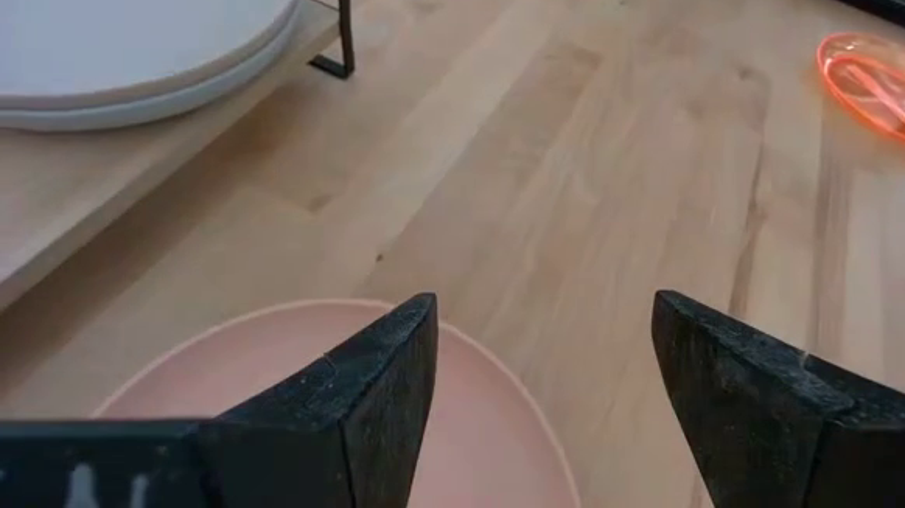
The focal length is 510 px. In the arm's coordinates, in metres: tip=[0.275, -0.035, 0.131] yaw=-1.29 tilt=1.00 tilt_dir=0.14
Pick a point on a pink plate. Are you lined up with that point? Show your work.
Pink plate: pixel (492, 463)
Where the gripper would land if lowered vertically: (457, 462)
Offset right in the picture ~ 0.015 m
Offset up in the picture ~ 0.000 m
Picture right, in the arm's axes = (cos(yaw), sin(yaw)) = (cos(-1.29), sin(-1.29)) = (0.277, -0.961)
Picture up, in the arm's axes = (-sin(yaw), cos(yaw)) = (0.961, 0.277)
Move = offset right * picture right + offset up * picture up = 0.015 * (0.277, -0.961) + 0.000 * (0.961, 0.277) = (0.004, -0.014) m
New position = tip + move = (0.275, -0.035) + (0.004, -0.014) = (0.279, -0.049) m
Length of the move = sqrt(0.004**2 + (-0.014)**2) = 0.015 m
Lined up (within 0.02 m)? 0.015 < 0.02, so yes
